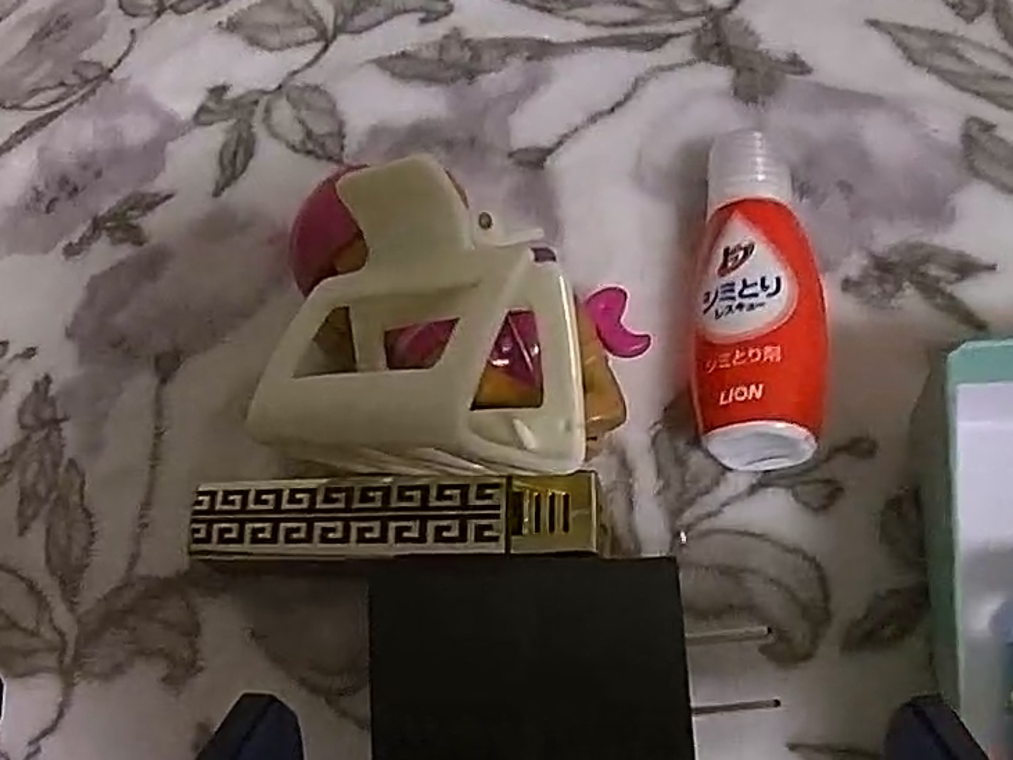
Query: Which side of the red-and-white bottle @ (757, 315) is the midpoint between the red-and-white bottle @ (757, 315) and the black plug adapter, right or left?
Result: Left
Query: Plotting raw top-origin pixel (x, y) centers on a standard y-up chart, which point sits nearer the chart's top, the red-and-white bottle @ (757, 315) or the black plug adapter?
Result: The black plug adapter
Query: Suppose a light puff of air blows the black plug adapter slightly toward the camera's left. Do the black plug adapter and the red-and-white bottle @ (757, 315) end up further apart or closer together?
Result: Further apart
